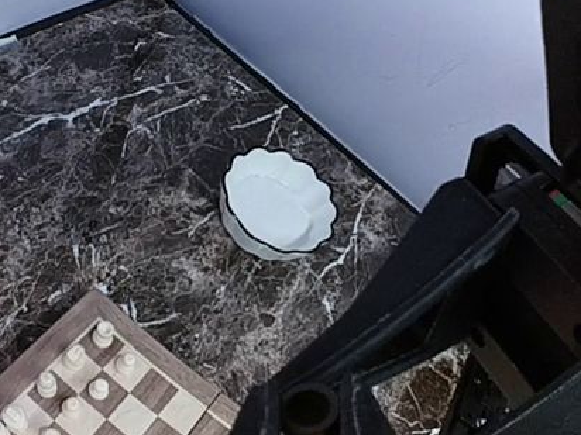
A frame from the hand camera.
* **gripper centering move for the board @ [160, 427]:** Left by 5 inches, down by 10 inches
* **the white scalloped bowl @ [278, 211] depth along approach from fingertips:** 16 inches
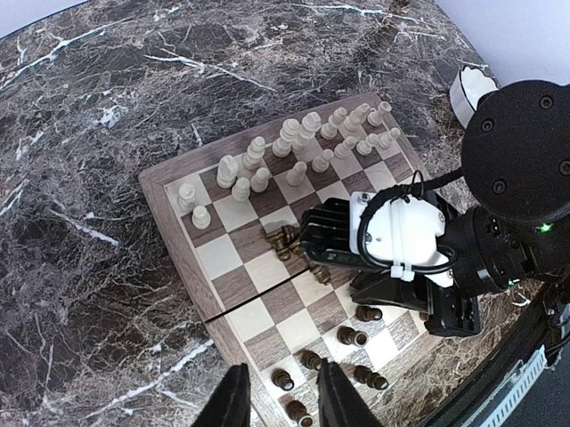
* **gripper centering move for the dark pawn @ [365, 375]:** Right by 3 inches, down by 5 inches
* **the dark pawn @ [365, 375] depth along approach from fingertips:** 4 inches
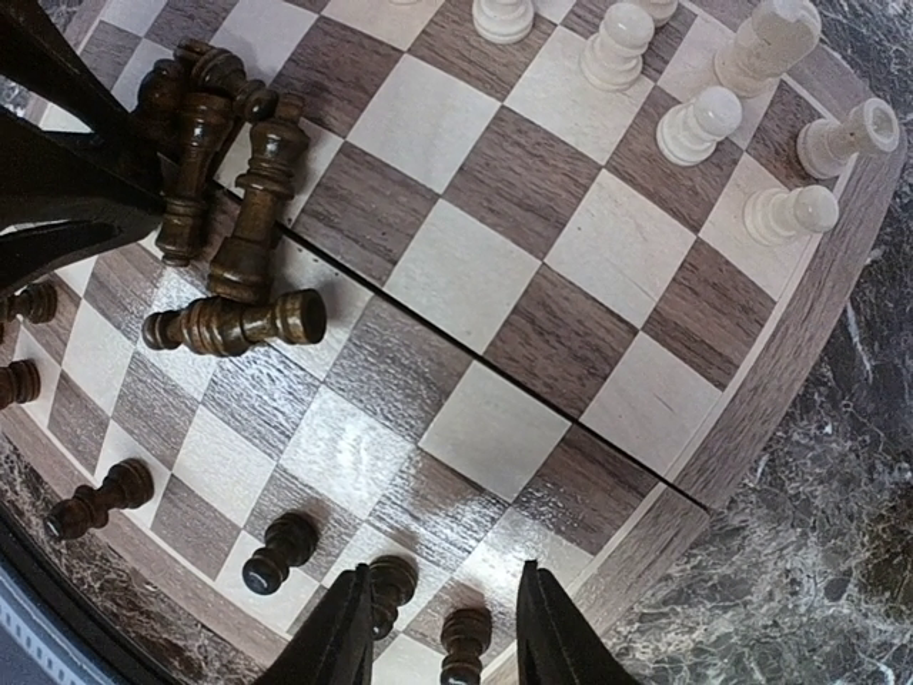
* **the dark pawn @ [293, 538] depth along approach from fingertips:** 1 inch
